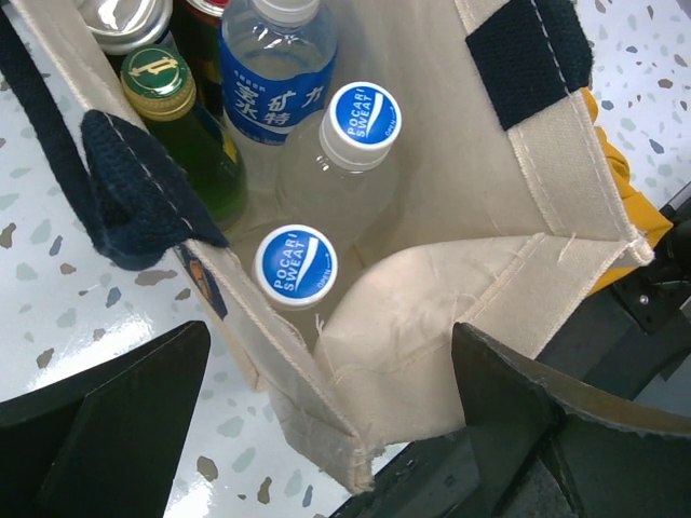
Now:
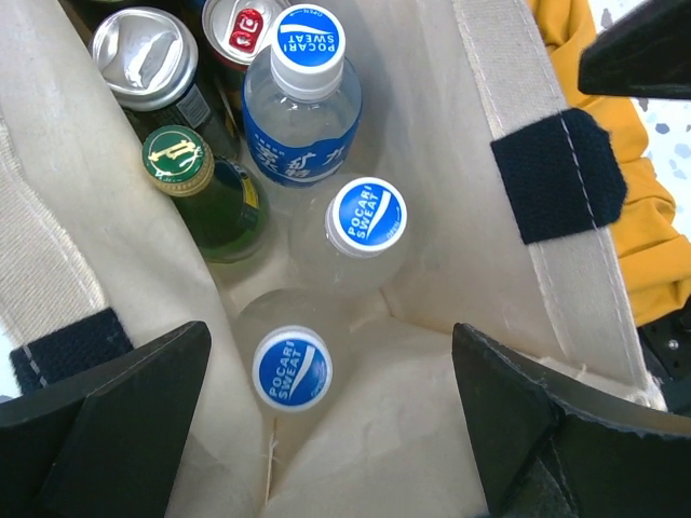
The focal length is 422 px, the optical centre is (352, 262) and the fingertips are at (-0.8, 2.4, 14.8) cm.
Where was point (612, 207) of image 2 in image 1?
[582, 70]
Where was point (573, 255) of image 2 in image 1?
[550, 127]
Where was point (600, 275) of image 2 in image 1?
[576, 139]
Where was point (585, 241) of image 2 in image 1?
[560, 110]
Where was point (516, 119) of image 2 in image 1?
[487, 8]
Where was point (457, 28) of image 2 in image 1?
out of view
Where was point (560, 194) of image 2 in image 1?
[534, 69]
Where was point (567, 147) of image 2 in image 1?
[536, 20]
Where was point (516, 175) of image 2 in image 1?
[491, 62]
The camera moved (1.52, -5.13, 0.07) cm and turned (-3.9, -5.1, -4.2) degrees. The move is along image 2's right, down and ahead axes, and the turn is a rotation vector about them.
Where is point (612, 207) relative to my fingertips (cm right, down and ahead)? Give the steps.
Same point in image 1: (582, 70)
Lens distortion: small
Without the rotation = (582, 70) rotated by (3.9, 5.1, 4.2) degrees = (659, 42)
Disparity in y = 42 - 207 = -165 px
Pixels from centre = 42 - 262 = -220 px
Depth = (focal length × move down - pixels from centre × move ahead) / disparity = (422 × (-5.13) - (-220) × 0.07) / (-165) = (-2164.86 - (-15.4)) / (-165) = -2149.46 / (-165) = 13.0 cm
Right of the camera = (x - centre x) × depth / focal length = (612 - 352) × 13.0 / 422 = 8.0 cm
Down from the camera = (y - centre y) × depth / focal length = (207 - 262) × 13.0 / 422 = -1.7 cm
From the fingertips = (right, down, depth) - fingertips = (8.0, -1.7, 13.0) - (-0.8, 2.4, 14.8) = (8.8, -4.1, -1.8) cm
Between the fingers? no
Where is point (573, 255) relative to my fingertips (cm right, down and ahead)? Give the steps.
Same point in image 1: (550, 127)
Lens distortion: small
Without the rotation = (550, 127) rotated by (3.9, 5.1, 4.2) degrees = (615, 105)
Disparity in y = 105 - 255 = -150 px
Pixels from centre = 105 - 262 = -157 px
Depth = (focal length × move down - pixels from centre × move ahead) / disparity = (422 × (-5.13) - (-157) × 0.07) / (-150) = (-2164.86 - (-10.99)) / (-150) = -2153.87 / (-150) = 14.4 cm
Right of the camera = (x - centre x) × depth / focal length = (573 - 352) × 14.4 / 422 = 7.5 cm
Down from the camera = (y - centre y) × depth / focal length = (255 - 262) × 14.4 / 422 = -0.2 cm
From the fingertips = (right, down, depth) - fingertips = (7.5, -0.2, 14.4) - (-0.8, 2.4, 14.8) = (8.3, -2.6, -0.4) cm
Between the fingers? no
